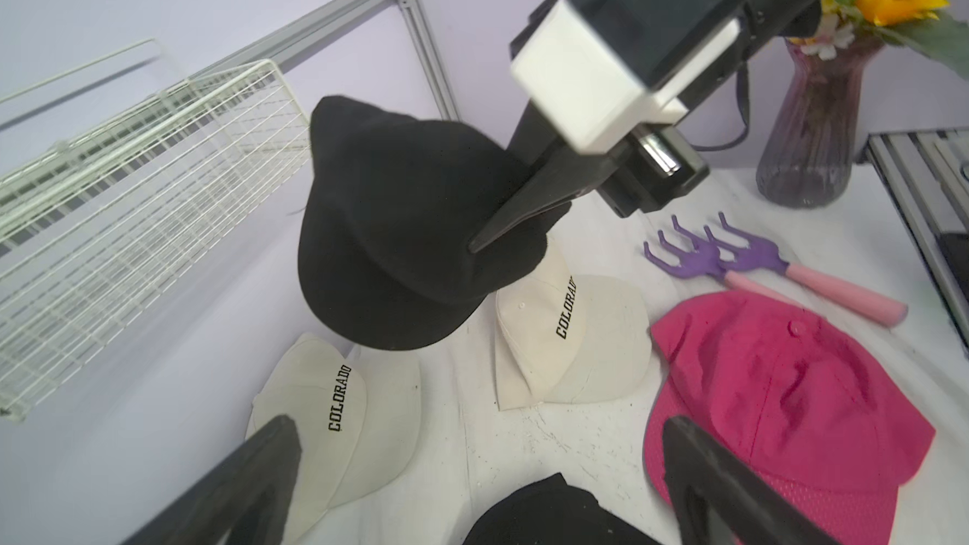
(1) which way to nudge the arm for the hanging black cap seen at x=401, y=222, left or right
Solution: left
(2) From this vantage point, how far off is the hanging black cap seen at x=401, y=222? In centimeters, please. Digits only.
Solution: 18.9
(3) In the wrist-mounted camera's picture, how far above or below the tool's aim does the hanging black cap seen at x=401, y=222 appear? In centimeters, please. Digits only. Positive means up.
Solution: 0.5
